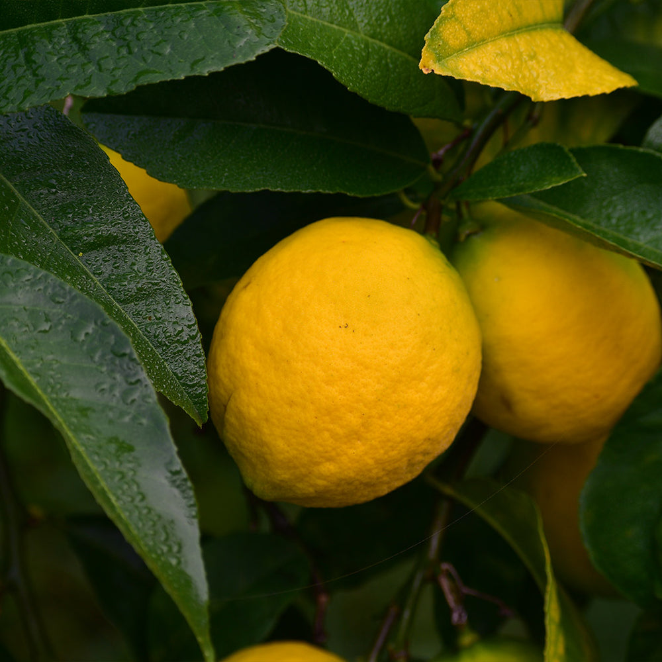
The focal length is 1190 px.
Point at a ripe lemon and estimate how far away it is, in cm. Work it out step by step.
Pixel: (343, 363)
Edge pixels: (265, 498), (416, 234)
Size in the image = sqrt((416 - 265)^2 + (498 - 234)^2) = 304 px
True size: about 7.7 cm
Depth = focal length * true size / size in the image = 1190 * 7.7 / 304 = 30.1 cm
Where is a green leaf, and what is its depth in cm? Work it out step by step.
Pixel: (261, 132)
Edge pixels: (83, 116), (422, 145)
Size in the image = sqrt((422 - 83)^2 + (145 - 116)^2) = 340 px
True size: about 9.4 cm
Depth = focal length * true size / size in the image = 1190 * 9.4 / 340 = 32.9 cm
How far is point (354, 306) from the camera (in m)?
0.299
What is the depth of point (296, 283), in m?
0.304
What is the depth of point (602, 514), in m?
0.364
